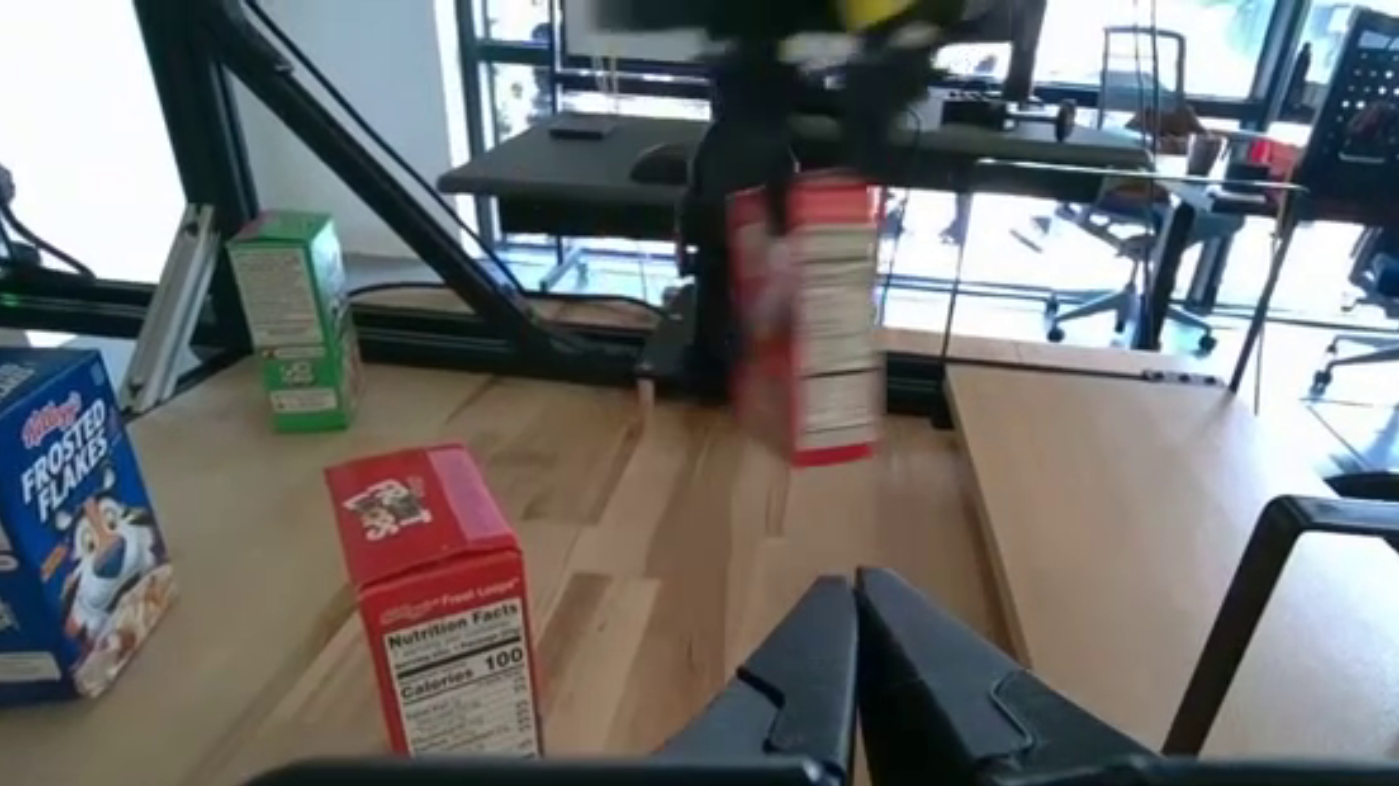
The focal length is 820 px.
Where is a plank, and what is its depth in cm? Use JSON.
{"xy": [1129, 470], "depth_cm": 45.5}
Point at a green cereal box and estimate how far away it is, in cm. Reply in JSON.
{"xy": [285, 249], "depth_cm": 46.2}
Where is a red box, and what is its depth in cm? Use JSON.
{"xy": [429, 543], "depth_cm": 22.1}
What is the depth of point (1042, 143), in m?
0.88
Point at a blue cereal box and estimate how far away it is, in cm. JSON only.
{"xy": [64, 579], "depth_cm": 29.7}
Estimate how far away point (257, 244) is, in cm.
45.9
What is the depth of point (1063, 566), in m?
0.37
